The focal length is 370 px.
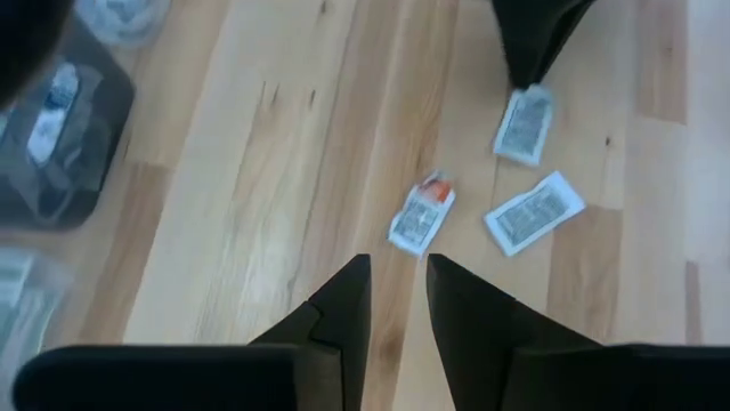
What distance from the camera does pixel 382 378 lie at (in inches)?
8.93

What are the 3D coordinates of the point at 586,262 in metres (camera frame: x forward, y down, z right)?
(0.243, 0.035, 0.145)

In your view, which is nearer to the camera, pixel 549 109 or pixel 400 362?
pixel 400 362

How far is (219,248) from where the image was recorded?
244 millimetres

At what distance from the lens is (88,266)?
241mm

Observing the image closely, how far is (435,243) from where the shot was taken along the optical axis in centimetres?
24.5

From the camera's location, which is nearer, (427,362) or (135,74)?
(427,362)

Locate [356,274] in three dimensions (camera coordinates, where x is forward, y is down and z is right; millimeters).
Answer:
(90, 16, -3)

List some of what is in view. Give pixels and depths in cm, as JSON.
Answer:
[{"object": "dark bin", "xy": [51, 127], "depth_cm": 21.0}]

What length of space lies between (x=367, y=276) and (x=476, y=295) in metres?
0.026

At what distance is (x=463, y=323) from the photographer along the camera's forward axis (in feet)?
0.253

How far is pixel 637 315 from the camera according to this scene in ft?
0.772

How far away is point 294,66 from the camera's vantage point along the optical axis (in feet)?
0.898

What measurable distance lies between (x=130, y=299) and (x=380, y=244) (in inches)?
6.51

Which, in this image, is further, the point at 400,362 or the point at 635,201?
the point at 635,201

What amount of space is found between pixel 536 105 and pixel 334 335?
258mm

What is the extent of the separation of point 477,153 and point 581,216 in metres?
0.082

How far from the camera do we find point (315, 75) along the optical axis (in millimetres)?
272
